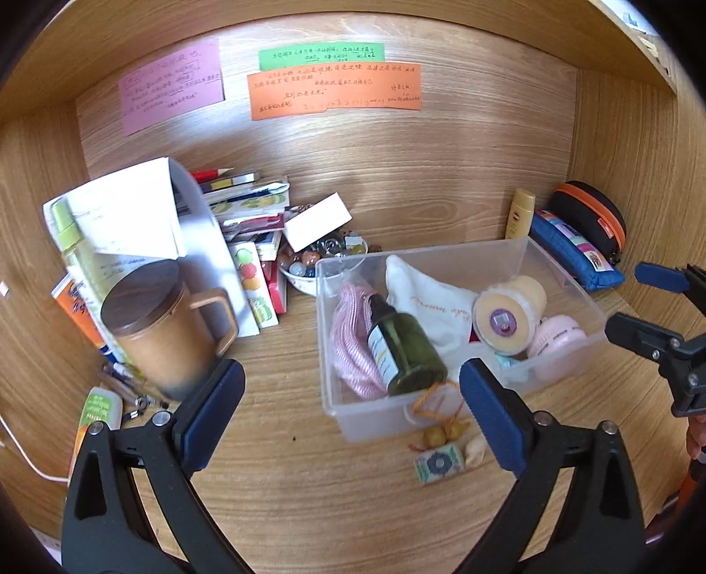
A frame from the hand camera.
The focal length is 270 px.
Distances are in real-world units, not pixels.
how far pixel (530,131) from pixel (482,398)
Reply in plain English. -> approx 43.7 cm
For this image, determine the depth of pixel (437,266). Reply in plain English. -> About 28.4 cm.
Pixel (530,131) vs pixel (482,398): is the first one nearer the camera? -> no
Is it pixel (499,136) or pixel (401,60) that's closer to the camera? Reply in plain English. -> Pixel (401,60) sits closer.
